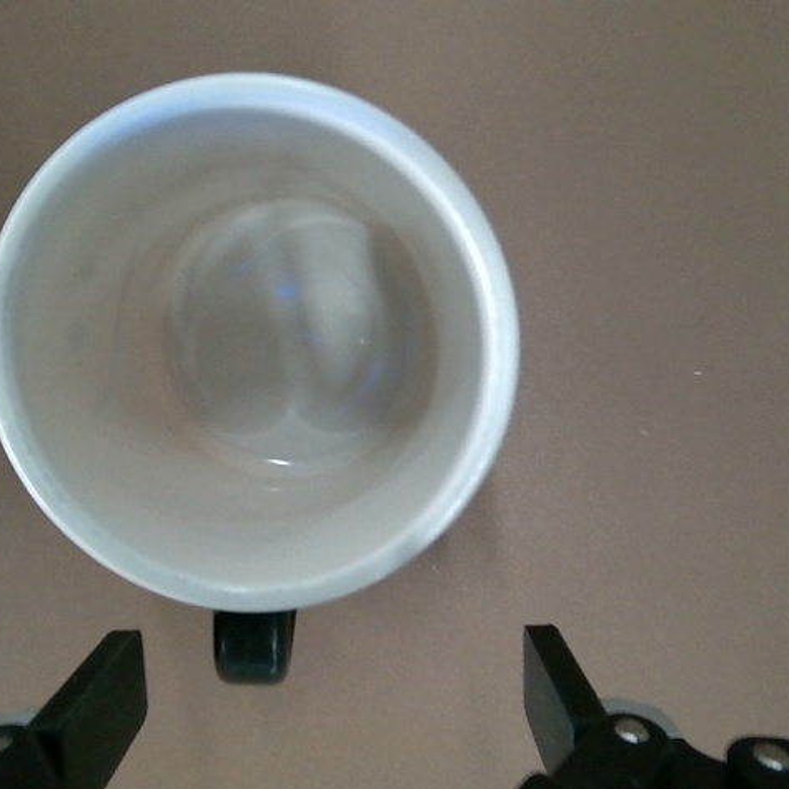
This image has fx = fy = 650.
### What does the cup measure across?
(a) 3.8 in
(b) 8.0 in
(a)

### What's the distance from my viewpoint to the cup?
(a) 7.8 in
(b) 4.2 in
(a)

